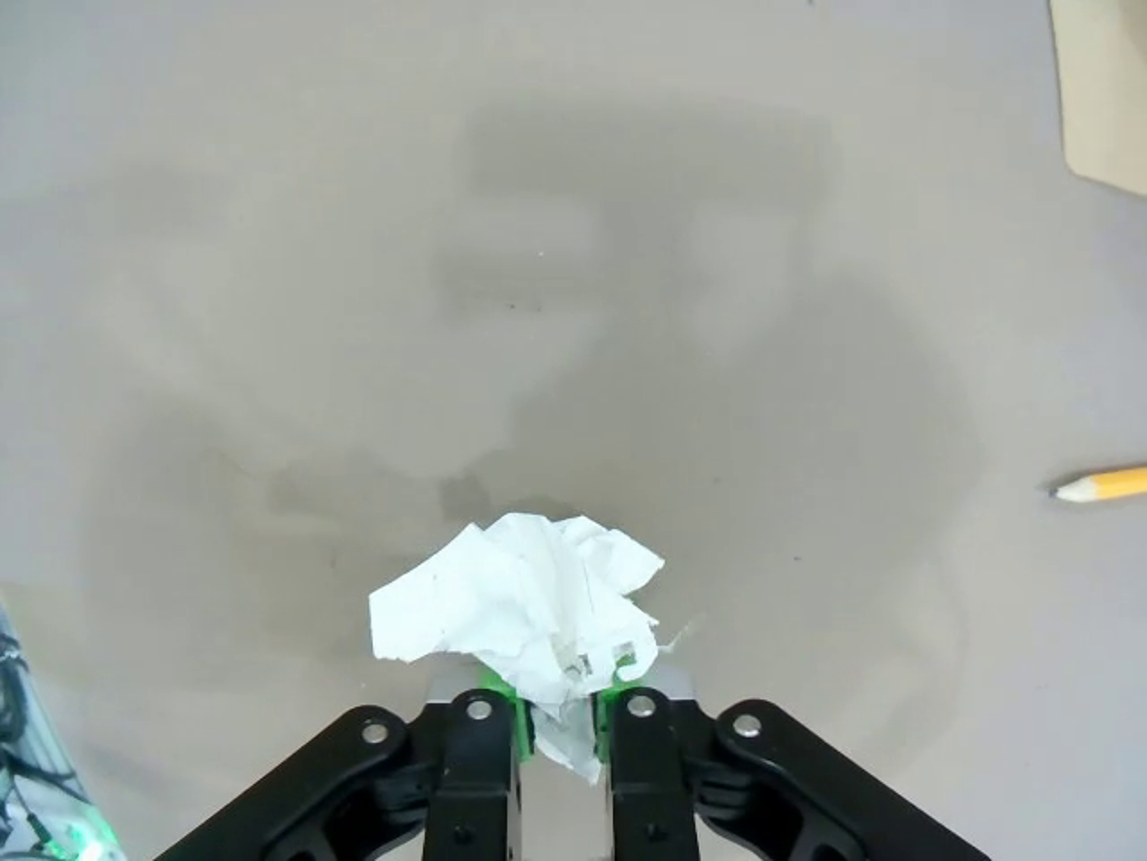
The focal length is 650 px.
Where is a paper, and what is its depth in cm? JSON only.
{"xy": [524, 592], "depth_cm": 12.2}
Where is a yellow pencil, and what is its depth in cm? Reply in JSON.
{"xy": [1104, 485], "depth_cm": 13.8}
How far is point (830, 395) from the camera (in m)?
0.14
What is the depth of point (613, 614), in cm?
12.2
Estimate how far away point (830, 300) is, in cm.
13.7
